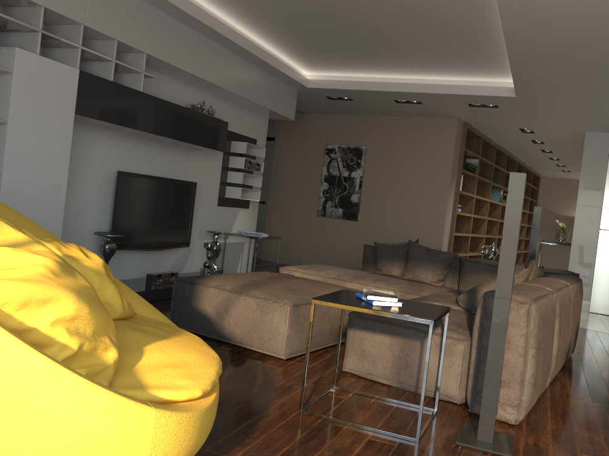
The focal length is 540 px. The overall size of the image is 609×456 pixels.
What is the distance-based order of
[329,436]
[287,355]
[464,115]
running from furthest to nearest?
1. [464,115]
2. [287,355]
3. [329,436]

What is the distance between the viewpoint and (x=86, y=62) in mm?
4441

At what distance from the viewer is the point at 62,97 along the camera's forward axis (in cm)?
396

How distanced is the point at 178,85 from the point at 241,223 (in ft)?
6.63

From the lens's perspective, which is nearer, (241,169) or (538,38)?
(538,38)

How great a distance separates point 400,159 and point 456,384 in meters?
5.41

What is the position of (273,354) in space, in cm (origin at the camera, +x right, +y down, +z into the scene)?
(-19, 81, 348)

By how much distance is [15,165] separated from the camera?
372 centimetres

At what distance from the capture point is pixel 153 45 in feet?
15.4

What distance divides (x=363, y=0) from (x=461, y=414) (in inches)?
126

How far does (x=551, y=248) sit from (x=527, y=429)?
11.9m

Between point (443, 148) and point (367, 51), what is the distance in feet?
8.10

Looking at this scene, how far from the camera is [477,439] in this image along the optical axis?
2.43m

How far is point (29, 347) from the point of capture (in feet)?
4.33

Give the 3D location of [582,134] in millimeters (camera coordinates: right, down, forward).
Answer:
(3984, -1348, 7342)

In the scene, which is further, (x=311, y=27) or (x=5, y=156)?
(x=311, y=27)

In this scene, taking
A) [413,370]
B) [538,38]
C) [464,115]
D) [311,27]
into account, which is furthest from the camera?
[464,115]

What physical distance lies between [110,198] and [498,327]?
3.74 m

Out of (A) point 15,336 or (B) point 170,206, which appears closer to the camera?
(A) point 15,336

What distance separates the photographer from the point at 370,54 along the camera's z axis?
5.70 meters

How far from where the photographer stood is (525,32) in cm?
389

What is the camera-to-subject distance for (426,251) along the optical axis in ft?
16.4

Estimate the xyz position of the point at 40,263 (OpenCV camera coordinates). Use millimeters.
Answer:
(-767, 104, 1680)
